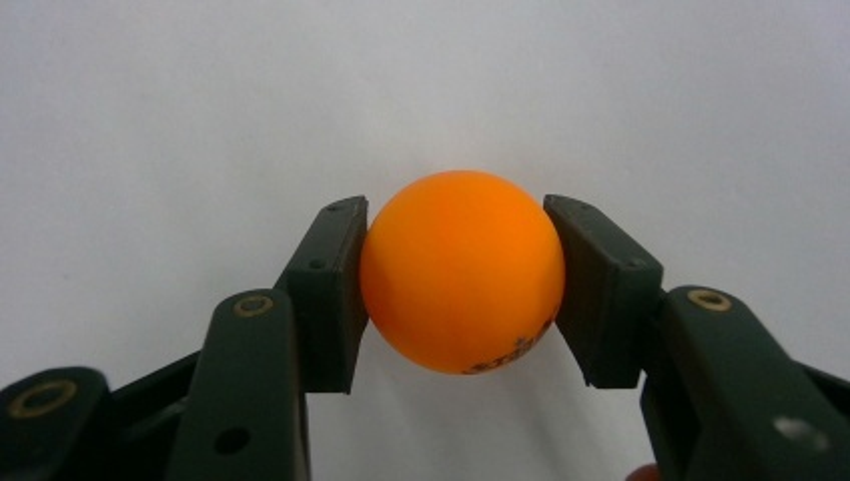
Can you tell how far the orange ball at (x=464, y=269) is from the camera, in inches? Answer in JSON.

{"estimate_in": 3.2}

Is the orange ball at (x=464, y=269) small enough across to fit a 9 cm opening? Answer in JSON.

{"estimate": true}

